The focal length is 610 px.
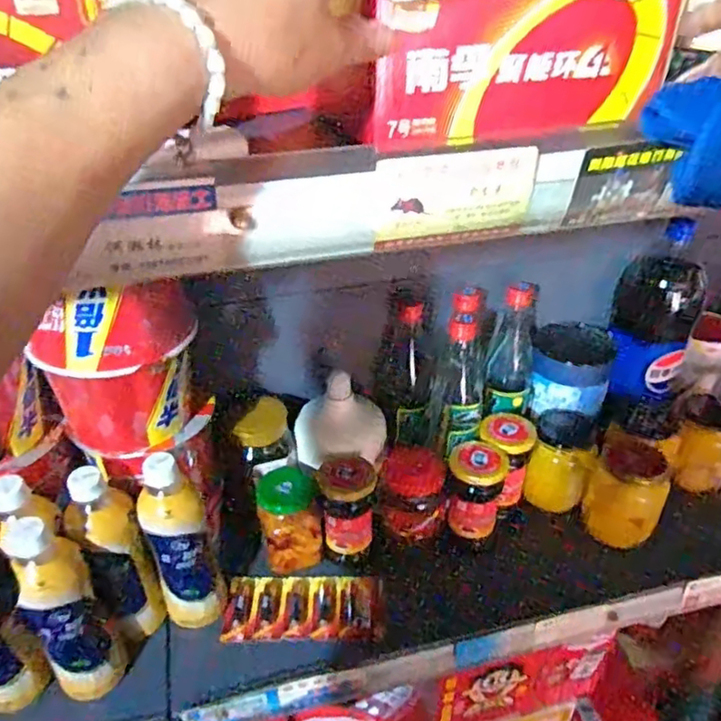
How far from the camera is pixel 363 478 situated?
2.154 ft

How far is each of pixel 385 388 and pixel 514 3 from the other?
0.444 metres

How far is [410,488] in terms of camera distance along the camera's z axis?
2.292 feet

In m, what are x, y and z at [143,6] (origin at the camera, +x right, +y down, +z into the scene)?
(-0.076, -0.124, 0.220)

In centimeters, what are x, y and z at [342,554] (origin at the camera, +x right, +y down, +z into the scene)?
(-2.0, 21.9, 68.0)

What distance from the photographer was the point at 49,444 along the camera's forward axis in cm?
56.7

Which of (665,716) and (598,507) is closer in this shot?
(598,507)

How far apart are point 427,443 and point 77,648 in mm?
406

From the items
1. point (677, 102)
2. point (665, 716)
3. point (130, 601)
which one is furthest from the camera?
point (665, 716)

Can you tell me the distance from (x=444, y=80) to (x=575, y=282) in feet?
1.524

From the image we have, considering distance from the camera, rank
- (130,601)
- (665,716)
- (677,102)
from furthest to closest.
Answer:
(665,716) → (130,601) → (677,102)

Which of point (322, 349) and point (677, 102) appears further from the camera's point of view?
point (322, 349)

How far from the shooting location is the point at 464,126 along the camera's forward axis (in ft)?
1.145

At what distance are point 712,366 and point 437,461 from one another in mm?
386

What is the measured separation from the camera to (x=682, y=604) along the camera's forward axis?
66.7 cm

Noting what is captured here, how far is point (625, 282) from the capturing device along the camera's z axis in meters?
0.735

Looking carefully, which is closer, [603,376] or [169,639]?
[169,639]

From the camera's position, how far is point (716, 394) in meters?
0.767

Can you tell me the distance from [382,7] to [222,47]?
11.4 centimetres

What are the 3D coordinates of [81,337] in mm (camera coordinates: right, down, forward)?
(-211, -17, 460)

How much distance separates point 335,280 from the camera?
69.1cm

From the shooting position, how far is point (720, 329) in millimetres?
783

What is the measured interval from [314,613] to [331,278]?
361 mm
